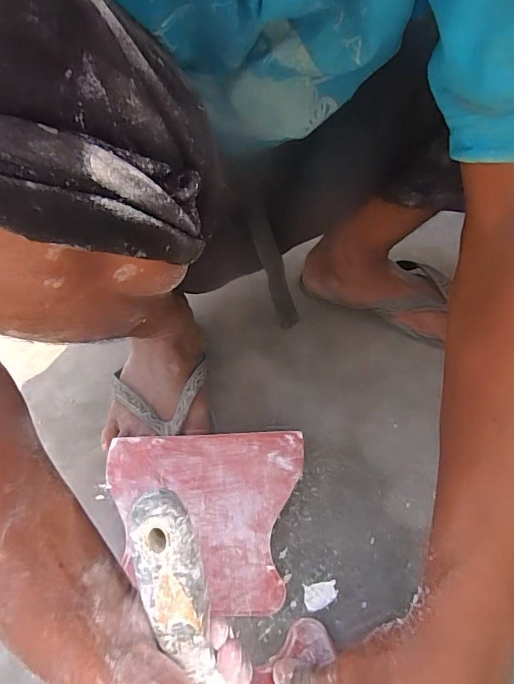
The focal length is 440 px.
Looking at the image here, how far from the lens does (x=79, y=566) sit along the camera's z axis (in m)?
0.229

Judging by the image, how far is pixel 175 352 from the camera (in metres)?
0.444

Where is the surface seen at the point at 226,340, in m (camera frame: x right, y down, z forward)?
(-0.037, -0.002, 0.533)

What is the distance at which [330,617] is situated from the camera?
31.9 centimetres

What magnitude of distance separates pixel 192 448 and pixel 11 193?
0.298 m

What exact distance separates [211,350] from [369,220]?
0.229 metres

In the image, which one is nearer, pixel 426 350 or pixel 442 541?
pixel 442 541

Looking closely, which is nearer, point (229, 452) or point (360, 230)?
point (229, 452)

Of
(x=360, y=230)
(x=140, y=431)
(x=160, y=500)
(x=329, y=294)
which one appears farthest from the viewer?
(x=329, y=294)

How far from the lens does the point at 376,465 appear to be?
1.315ft

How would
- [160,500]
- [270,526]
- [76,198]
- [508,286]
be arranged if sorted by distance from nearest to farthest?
[76,198] → [508,286] → [160,500] → [270,526]

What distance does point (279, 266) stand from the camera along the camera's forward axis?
43.4 cm

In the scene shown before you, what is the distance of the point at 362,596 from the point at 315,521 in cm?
6.2

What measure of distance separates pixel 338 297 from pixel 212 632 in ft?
1.244

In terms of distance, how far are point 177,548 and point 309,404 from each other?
0.256m

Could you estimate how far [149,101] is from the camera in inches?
6.43

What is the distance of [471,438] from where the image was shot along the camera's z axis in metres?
0.219

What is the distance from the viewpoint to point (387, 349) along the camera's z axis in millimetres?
491

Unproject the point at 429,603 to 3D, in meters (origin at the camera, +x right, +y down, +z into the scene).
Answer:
(0.085, 0.129, 0.227)

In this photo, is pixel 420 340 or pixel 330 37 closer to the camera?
pixel 330 37

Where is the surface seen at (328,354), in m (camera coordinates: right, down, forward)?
(0.081, 0.014, 0.499)

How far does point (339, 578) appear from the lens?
0.337 m

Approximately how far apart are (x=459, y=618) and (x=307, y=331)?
13.23 inches
